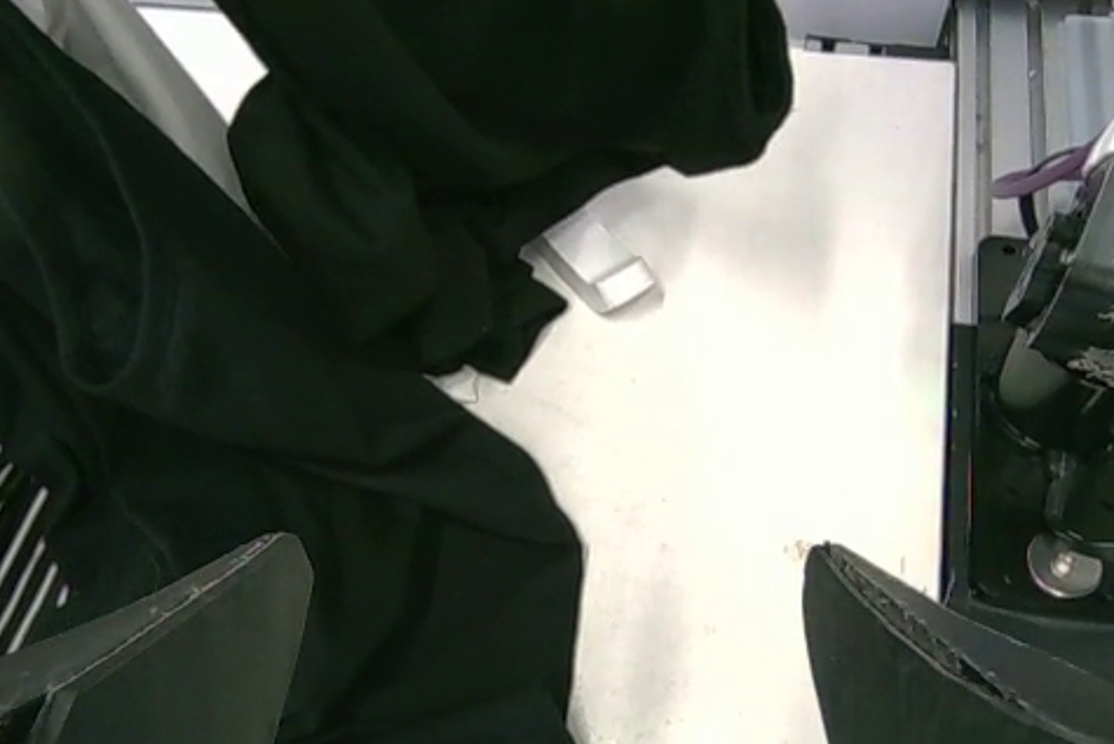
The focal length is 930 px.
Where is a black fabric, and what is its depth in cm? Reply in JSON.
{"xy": [484, 52], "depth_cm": 33.3}
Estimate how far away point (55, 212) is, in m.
0.274
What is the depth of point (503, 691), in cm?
37.7
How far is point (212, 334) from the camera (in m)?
0.305
